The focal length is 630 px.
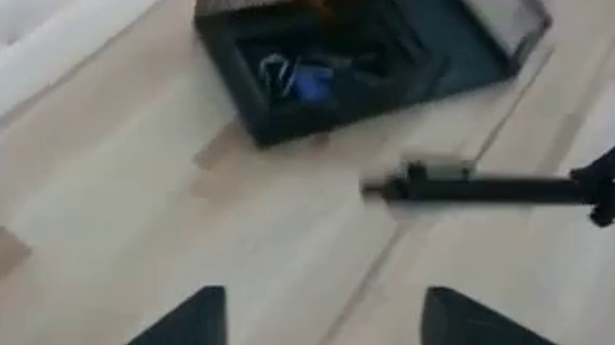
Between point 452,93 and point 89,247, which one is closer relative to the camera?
point 89,247

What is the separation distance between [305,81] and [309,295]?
130 mm

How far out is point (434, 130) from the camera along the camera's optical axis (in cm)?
41.2

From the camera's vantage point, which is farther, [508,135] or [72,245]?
[508,135]

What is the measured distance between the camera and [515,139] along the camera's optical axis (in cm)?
42.5

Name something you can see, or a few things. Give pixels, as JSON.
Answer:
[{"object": "black mesh organizer", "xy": [363, 6]}]

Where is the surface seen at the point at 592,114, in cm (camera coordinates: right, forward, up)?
(20.2, 45.8, 4.1)

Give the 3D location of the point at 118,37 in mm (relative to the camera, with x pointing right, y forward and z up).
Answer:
(-119, 391, 85)

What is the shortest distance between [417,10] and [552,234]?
18.5cm

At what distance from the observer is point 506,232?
0.381 meters

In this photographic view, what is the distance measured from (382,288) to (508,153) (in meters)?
0.140

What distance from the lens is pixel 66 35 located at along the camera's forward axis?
38.2cm

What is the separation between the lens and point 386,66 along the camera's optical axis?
400 mm

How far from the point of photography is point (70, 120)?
35.0 centimetres

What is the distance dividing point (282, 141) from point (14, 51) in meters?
0.169

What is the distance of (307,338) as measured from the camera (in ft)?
1.029

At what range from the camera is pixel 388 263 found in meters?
0.350
